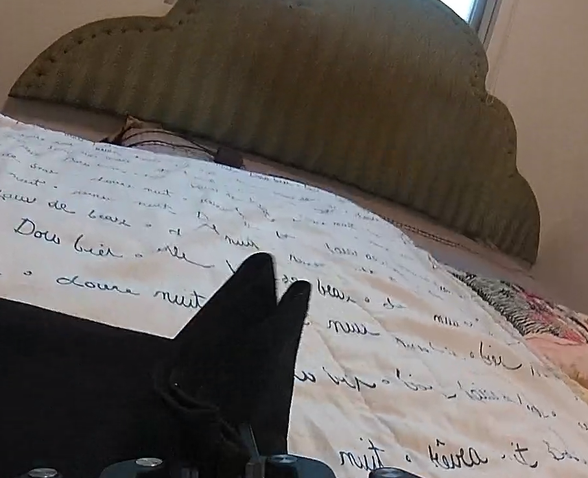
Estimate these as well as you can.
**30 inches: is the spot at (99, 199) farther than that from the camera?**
no

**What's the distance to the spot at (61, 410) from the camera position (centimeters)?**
15.4 centimeters

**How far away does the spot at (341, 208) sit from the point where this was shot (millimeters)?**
842 millimeters

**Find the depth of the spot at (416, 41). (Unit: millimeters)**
1601 millimeters

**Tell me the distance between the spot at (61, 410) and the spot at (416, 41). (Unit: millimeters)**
1726 millimeters

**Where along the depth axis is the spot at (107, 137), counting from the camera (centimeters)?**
129.5 centimeters

